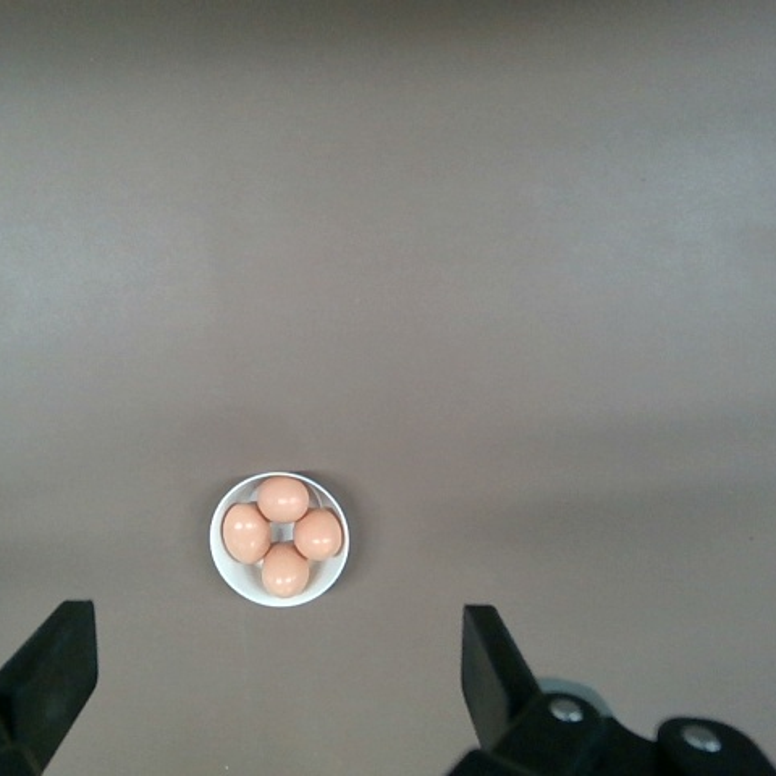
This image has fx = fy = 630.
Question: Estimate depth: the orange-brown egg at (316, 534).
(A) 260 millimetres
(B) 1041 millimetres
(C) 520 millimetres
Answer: (C)

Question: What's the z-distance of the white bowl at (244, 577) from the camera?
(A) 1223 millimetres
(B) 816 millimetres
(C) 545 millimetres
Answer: (C)

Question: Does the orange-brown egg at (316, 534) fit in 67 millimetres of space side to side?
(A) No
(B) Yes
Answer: (B)

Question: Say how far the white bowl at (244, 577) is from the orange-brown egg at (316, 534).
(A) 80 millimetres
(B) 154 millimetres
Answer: (A)

